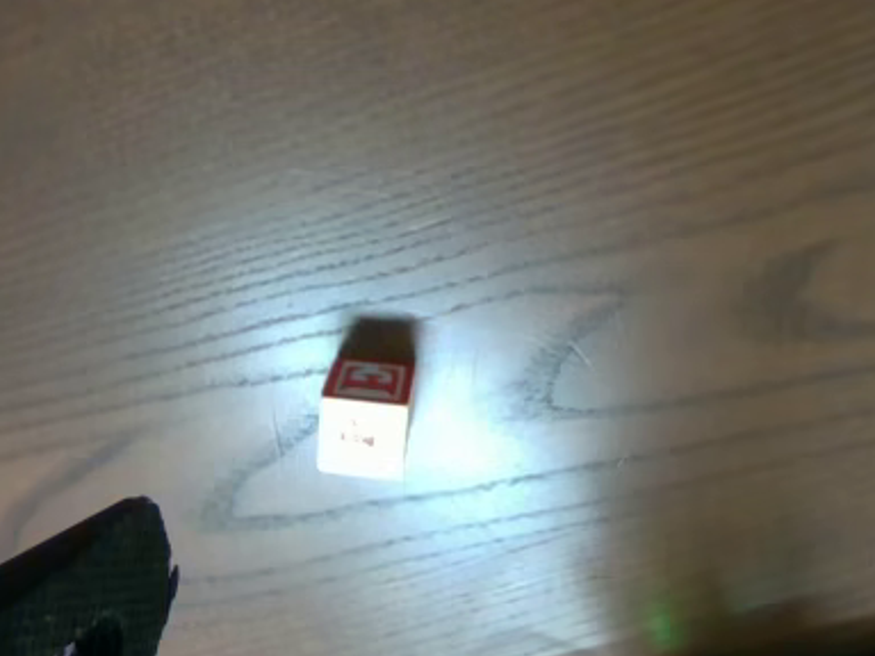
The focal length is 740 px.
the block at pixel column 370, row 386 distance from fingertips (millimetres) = 170
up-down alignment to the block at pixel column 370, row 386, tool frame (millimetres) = down by 69
